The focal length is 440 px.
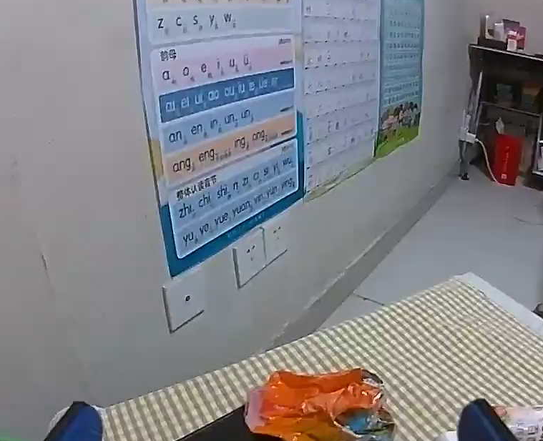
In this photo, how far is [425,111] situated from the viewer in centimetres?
156.5

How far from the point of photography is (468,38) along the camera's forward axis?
6.437 feet

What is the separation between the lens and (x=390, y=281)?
136.5 cm

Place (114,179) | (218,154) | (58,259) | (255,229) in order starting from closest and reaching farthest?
1. (58,259)
2. (114,179)
3. (218,154)
4. (255,229)

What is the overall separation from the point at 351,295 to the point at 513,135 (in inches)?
59.80

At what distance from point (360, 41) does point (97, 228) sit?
0.81 meters

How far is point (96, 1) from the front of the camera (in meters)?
0.47

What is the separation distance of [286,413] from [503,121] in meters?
2.36

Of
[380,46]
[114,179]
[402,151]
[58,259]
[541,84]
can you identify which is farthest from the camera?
[541,84]

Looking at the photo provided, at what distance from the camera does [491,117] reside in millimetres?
2200

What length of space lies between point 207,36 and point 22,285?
44.7 centimetres

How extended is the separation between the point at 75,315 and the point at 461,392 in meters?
0.49

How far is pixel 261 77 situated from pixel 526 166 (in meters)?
1.96

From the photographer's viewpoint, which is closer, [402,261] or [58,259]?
[58,259]

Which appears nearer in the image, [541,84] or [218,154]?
[218,154]

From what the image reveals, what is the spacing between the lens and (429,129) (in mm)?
1663

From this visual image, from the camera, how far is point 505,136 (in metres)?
2.10

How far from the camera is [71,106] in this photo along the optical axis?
19.26 inches

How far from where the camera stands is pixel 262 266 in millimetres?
903

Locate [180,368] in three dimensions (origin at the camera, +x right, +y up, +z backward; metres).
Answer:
(-0.167, -0.266, -0.756)

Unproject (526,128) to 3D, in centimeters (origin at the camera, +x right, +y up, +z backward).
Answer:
(139.3, 55.6, -211.3)

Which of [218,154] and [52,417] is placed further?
[218,154]

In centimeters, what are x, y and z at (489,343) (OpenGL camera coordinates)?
(24.7, -13.3, -43.9)
